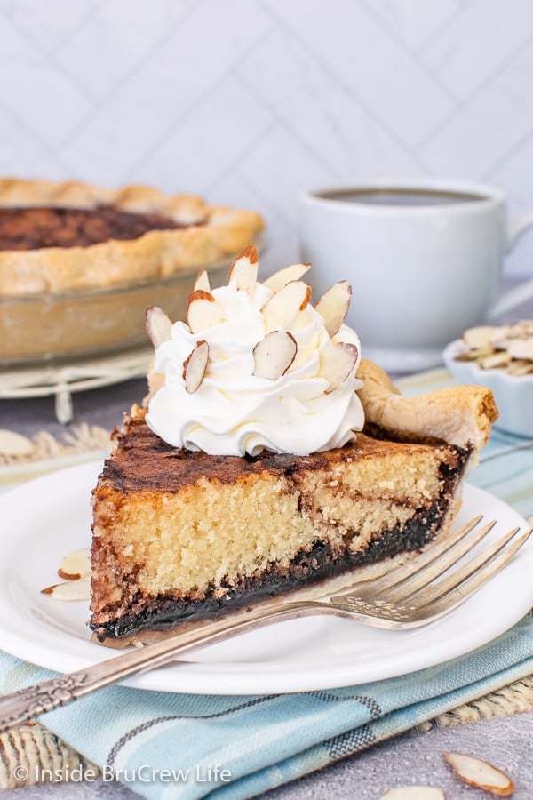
Side to side, the width of the slice of cake at (268, 461) is about eight centimetres.
The real width of the whipped cream swirl at (249, 394) is roughly five centimetres.
By my estimate, the whipped cream swirl at (249, 394) is thirty-seven centimetres from the camera.
Going straight from the crimped pie crust at (428, 410) to the slice of cake at (268, 461) covers five centimetres.
The distance from the camera to the crimped pie crust at (428, 410) is thirty-nine centimetres.
The depth of the slice of cake at (268, 461) is thirty-seven centimetres.
